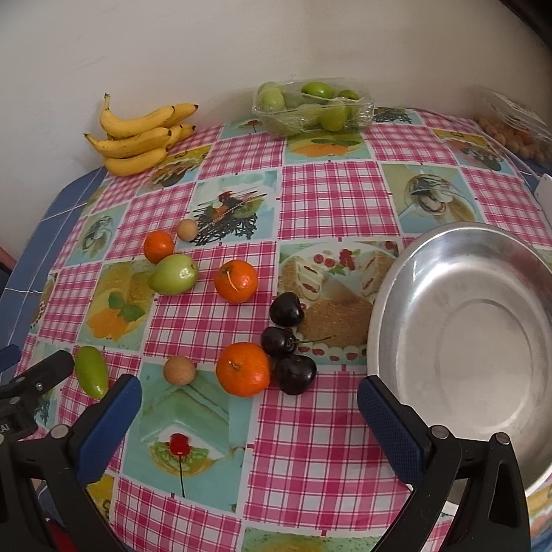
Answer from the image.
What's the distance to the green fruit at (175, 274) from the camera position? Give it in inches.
It's about 9.2 in away.
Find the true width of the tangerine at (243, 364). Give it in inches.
About 1.5 in, judging by the image.
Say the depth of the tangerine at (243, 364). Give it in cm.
It's about 17.2 cm away.
